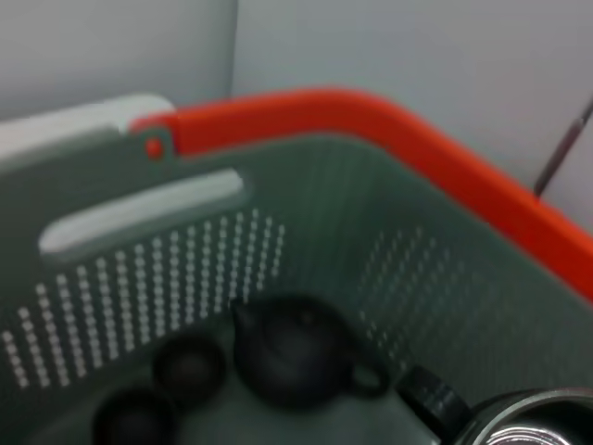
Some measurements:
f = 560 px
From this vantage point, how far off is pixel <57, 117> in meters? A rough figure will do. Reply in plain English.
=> That's 0.57 m.
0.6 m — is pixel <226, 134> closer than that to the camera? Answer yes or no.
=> Yes
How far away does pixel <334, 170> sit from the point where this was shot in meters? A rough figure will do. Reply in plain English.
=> It's roughly 0.33 m from the lens.
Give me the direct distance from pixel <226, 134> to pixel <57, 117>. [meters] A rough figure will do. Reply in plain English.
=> I get 0.35 m.
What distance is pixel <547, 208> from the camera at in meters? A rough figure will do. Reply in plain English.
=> About 0.27 m.
